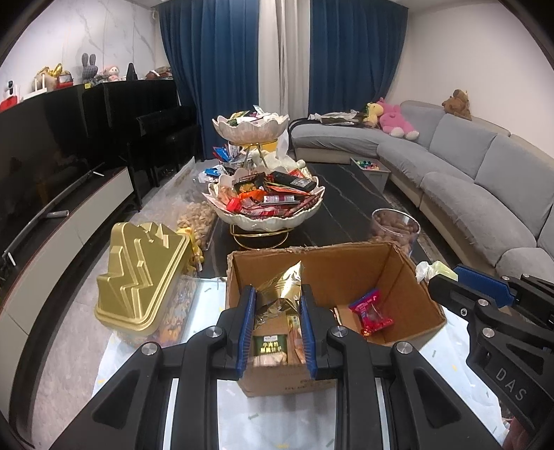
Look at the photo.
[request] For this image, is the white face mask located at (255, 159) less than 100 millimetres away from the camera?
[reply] Not visible.
